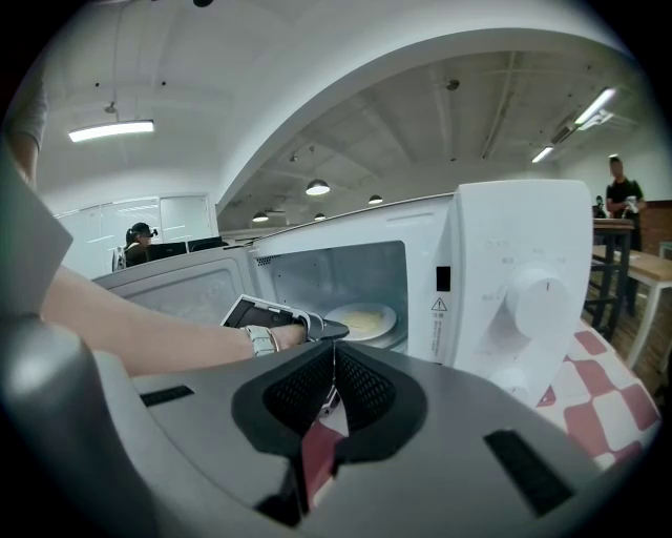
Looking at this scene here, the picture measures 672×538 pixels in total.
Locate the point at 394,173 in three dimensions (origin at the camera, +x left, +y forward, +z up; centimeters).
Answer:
(-180.3, 447.7, 298.8)

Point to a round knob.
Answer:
(534, 301)

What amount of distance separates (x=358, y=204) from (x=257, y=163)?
4164 millimetres

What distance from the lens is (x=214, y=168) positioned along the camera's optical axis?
243.2 centimetres

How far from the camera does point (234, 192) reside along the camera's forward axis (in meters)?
2.330

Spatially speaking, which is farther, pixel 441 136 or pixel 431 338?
pixel 441 136

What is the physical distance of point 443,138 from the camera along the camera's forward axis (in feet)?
8.616

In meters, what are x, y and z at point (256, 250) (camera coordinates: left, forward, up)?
(0.156, 0.284, 0.032)

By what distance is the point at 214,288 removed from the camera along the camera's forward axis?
248mm

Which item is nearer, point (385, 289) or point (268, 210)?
point (385, 289)

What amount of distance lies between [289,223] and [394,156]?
4.189m

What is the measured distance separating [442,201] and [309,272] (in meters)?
0.382

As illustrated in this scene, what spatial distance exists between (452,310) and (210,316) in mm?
362

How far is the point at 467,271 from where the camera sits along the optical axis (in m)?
0.085

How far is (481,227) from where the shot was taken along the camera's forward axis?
7.5cm

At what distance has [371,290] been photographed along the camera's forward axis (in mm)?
454

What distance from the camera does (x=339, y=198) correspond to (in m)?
5.580
